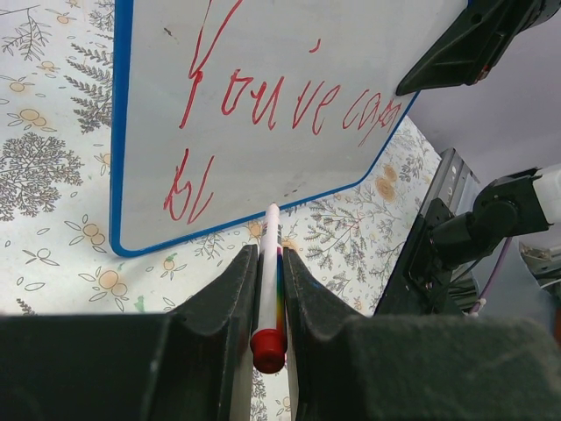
(1) How far does the camera sit from the spot at pixel (514, 187)?
Solution: 0.380 metres.
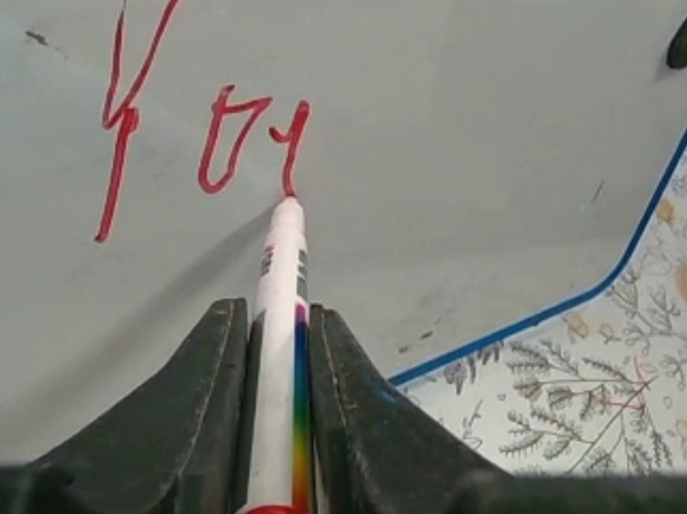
(2) How far does the camera sit from the spot at pixel (261, 62)?
Solution: 0.178 metres.
